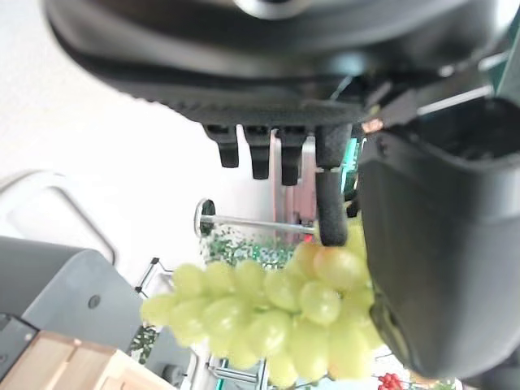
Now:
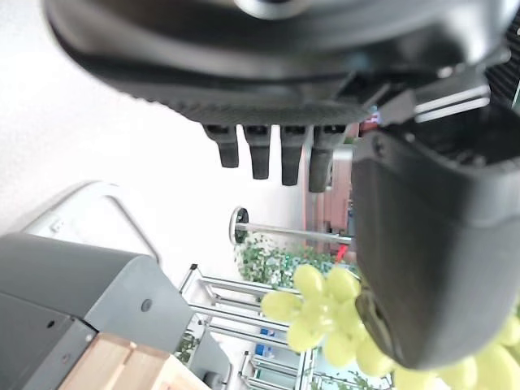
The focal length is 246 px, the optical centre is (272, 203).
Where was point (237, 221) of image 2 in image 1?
[203, 213]
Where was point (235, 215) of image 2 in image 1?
[200, 207]
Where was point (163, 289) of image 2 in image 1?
[114, 285]
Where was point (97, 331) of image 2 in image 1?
[38, 330]
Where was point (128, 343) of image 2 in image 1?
[72, 340]
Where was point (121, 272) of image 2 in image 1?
[63, 268]
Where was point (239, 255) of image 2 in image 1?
[205, 248]
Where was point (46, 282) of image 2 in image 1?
out of view
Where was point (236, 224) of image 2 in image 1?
[202, 216]
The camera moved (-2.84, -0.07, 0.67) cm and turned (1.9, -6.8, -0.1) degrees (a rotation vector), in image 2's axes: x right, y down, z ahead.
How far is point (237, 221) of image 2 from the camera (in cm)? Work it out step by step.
Match in image 1: (203, 213)
Lens distortion: small
With the camera's turn undone = (203, 213) rotated by (-1.9, 6.8, 0.1) degrees = (233, 221)
Parallax in x = 233 − 237 = -4 px, too small to triangulate
Depth ≈ 164.7 cm
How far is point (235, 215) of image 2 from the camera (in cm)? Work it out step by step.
Match in image 1: (200, 207)
Lens distortion: small
With the camera's turn undone = (200, 207) rotated by (-1.9, 6.8, 0.1) degrees = (231, 215)
Parallax in x = 231 − 235 = -4 px, too small to triangulate
Depth ≈ 160.0 cm
